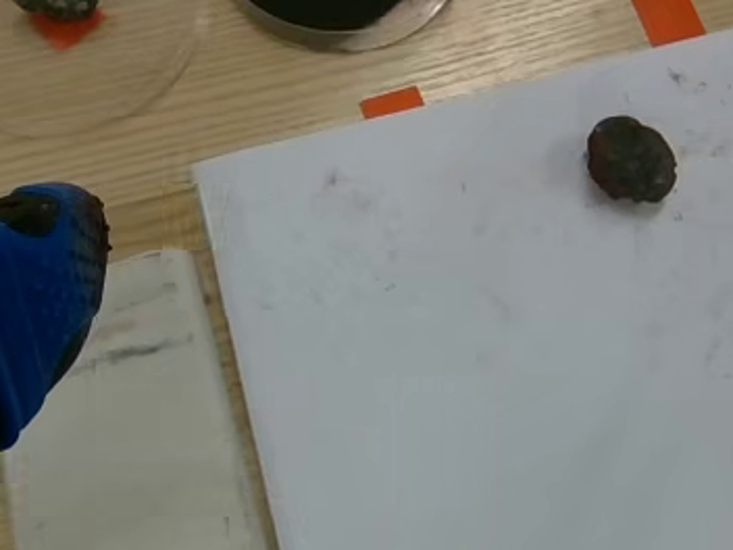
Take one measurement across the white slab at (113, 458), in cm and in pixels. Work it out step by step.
Real size ≈ 6.2 cm
Edge pixels: (9, 485), (234, 427)
Size in pixels = sqrt((234 - 9)^2 + (485 - 427)^2) = 232 px
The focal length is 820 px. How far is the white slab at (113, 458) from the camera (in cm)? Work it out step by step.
Depth = focal length * real size / size in pixels = 820 * 6.2 / 232 = 21.9 cm
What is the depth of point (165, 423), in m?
0.23
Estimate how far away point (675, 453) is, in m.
0.23
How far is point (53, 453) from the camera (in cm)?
22.2
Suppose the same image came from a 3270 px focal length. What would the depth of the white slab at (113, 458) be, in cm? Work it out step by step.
Depth = focal length * real size / size in pixels = 3270 * 6.2 / 232 = 87.4 cm
